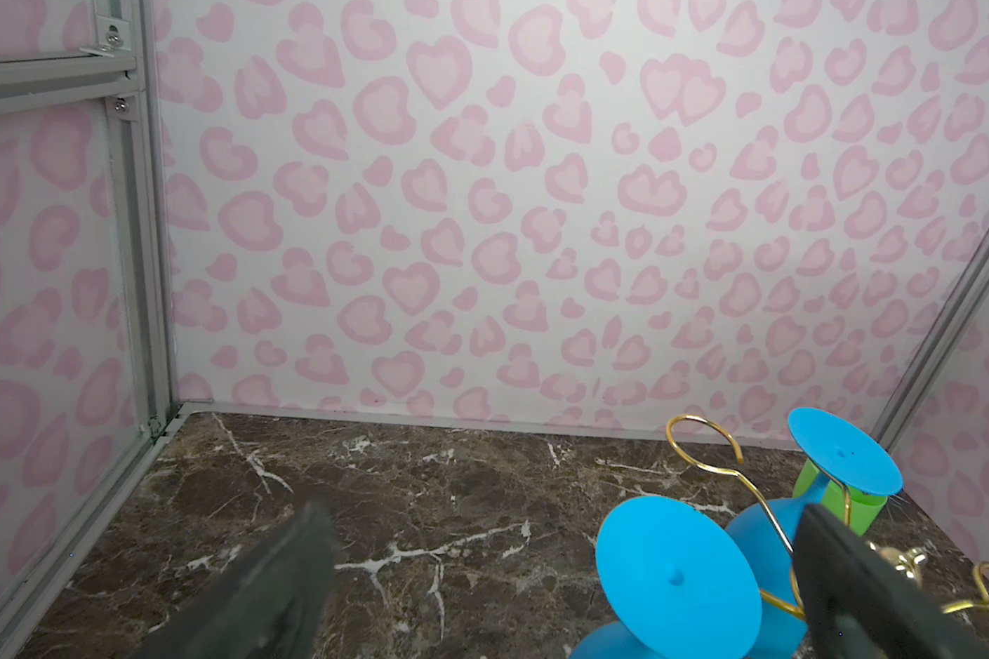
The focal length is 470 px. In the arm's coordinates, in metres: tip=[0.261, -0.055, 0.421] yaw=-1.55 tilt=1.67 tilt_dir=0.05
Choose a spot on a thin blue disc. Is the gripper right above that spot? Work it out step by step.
Thin blue disc: pixel (681, 586)
Where the gripper would land: below the picture
Gap right in the picture: about 0.088 m
Gap up in the picture: about 0.081 m
Picture right, in the arm's axes = (cos(yaw), sin(yaw)) = (cos(-1.55), sin(-1.55)) = (0.021, -1.000)
Picture up, in the arm's axes = (-sin(yaw), cos(yaw)) = (1.000, 0.021)
Move = gap right * picture right + gap up * picture up = 0.088 * (0.021, -1.000) + 0.081 * (1.000, 0.021) = (0.083, -0.086) m
Goal = tip + move = (0.261, -0.055) + (0.083, -0.086) = (0.344, -0.141) m
Length of the move = sqrt(0.083^2 + (-0.086)^2) = 0.120 m
Lined up (within 0.02 m)? 0.120 >= 0.02, so no
